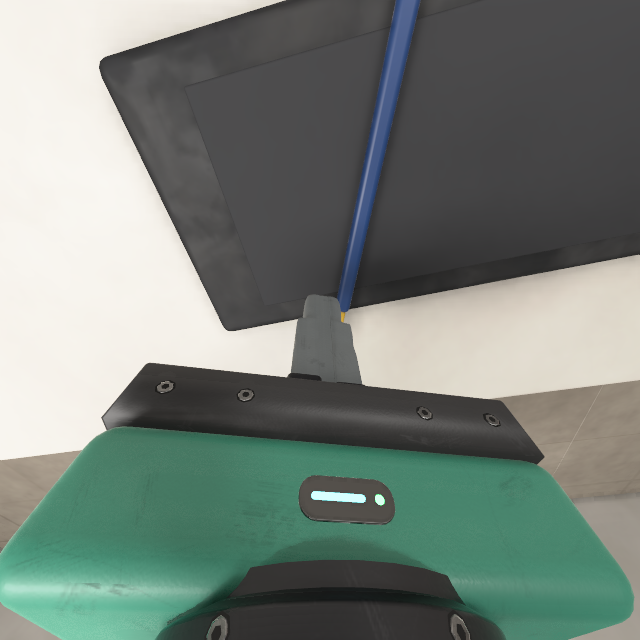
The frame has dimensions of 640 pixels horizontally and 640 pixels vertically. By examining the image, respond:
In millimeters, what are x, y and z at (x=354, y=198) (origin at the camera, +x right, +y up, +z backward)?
(23, 83, -177)

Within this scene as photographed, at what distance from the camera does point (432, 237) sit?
0.629ft

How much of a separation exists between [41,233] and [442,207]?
0.307 m

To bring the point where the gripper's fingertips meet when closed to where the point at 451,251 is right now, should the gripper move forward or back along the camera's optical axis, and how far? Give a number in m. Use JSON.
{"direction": "forward", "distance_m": 0.033}

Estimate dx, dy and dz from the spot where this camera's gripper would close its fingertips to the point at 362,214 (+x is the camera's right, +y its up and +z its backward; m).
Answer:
(0.028, 0.064, -0.010)

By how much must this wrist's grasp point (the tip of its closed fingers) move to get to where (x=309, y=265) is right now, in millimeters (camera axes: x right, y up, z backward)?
(-9, 35, -37)

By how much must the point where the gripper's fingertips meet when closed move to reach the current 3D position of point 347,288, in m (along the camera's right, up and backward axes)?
(0.021, 0.018, -0.039)

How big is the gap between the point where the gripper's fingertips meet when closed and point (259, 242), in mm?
73

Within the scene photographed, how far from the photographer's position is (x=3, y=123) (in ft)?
0.558

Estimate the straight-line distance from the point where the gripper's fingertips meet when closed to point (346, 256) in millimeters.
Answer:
52

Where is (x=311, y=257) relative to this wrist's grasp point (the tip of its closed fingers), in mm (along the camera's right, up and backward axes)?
(-7, 41, -34)

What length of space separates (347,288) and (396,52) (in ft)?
0.439

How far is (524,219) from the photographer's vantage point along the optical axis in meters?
0.186

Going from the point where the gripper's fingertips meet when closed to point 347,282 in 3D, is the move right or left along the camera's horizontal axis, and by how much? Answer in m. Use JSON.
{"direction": "right", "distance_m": 0.021}

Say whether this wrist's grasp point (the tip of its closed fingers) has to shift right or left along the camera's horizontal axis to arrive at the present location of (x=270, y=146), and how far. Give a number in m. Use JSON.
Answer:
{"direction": "left", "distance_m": 0.031}

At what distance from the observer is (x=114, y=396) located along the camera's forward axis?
30.4 cm

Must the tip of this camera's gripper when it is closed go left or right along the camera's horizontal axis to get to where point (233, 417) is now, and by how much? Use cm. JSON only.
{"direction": "left", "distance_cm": 2.2}

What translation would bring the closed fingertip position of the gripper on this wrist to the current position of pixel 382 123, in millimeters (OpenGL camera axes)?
(35, 106, 15)

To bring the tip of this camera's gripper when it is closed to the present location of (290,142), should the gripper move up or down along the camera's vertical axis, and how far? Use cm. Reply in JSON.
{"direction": "up", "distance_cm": 10.2}

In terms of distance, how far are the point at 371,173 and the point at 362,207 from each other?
20mm
